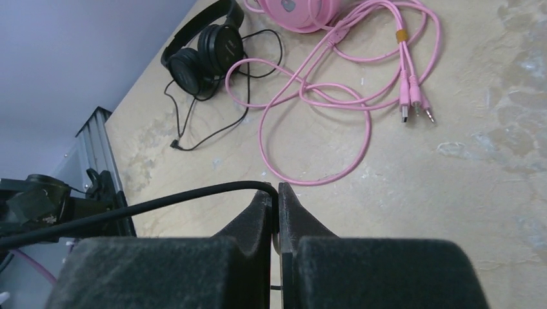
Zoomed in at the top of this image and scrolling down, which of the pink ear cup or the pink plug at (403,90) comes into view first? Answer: the pink ear cup
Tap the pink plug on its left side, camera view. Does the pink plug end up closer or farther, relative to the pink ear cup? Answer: farther
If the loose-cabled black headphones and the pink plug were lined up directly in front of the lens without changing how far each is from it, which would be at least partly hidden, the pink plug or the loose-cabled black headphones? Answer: the loose-cabled black headphones
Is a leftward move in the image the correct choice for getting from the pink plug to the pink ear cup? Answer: yes
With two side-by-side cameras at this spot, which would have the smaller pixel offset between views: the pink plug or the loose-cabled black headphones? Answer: the loose-cabled black headphones
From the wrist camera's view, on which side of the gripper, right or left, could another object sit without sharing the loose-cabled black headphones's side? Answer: right
